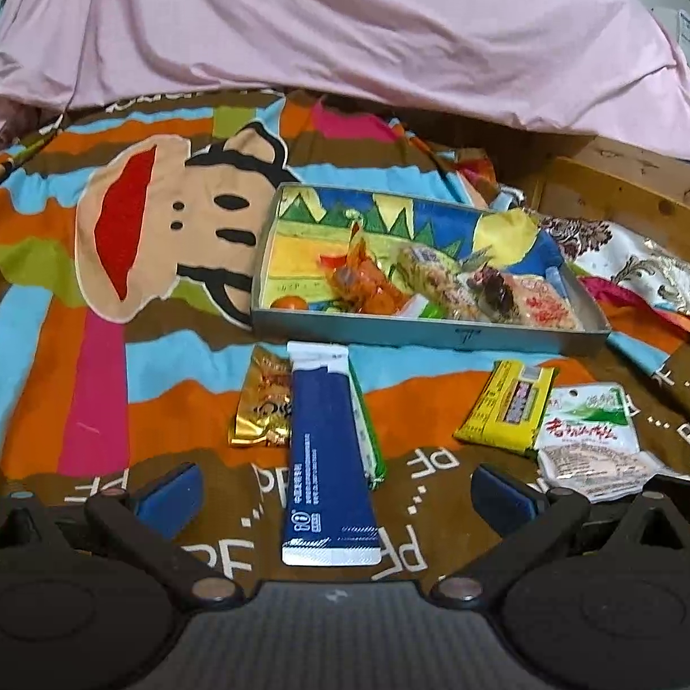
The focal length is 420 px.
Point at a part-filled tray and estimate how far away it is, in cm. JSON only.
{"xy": [426, 334], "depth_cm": 34.9}
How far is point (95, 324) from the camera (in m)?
0.30
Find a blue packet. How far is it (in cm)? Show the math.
Position in the image: (328, 452)
Opposite edges: (290, 454), (373, 456)
Size in pixels = √((373 - 290)² + (456 - 454)²) = 83 px
Physical size ≈ 4.6 cm
Depth = focal length · physical size / size in pixels = 420 · 4.6 / 83 = 23.3 cm
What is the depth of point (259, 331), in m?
0.34
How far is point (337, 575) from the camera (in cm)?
16.9
